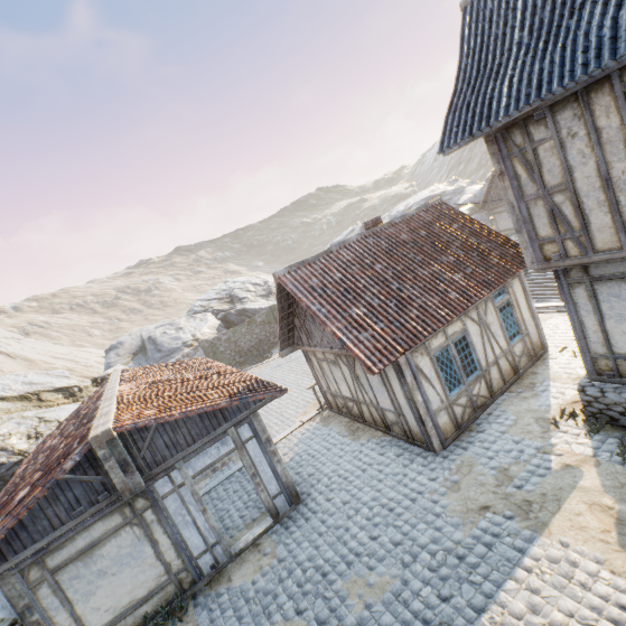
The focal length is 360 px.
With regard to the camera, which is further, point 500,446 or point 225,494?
point 225,494

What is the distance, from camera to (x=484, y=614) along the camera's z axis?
18.8ft

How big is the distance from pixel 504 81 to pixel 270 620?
36.8 feet

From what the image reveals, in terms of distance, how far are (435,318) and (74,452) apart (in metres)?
9.13

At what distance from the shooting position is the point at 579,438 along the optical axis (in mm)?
8060

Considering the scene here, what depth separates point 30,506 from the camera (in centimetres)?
728

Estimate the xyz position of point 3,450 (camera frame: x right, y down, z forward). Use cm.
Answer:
(-1370, 609, 1633)

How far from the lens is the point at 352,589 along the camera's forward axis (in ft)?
23.3

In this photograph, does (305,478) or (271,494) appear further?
(305,478)

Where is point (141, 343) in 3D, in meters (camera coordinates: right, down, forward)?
(-14.54, 2.53, 30.82)

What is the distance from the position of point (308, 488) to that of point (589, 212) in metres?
9.57

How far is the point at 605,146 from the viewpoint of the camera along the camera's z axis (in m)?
5.60

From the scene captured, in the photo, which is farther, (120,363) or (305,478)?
(120,363)

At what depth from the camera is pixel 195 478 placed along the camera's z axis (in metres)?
8.89

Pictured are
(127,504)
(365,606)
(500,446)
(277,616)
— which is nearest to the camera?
(365,606)

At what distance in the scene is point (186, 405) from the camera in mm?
9237

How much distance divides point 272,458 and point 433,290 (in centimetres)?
657

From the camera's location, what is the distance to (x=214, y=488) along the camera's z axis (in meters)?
12.8

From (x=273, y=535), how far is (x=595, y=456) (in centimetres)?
767

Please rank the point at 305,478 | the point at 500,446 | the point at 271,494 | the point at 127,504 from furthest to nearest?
the point at 305,478, the point at 271,494, the point at 500,446, the point at 127,504

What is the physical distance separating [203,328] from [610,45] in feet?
96.4

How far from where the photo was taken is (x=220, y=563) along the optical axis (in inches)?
357

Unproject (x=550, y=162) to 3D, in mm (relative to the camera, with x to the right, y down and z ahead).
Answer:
(4292, -2715, 6324)
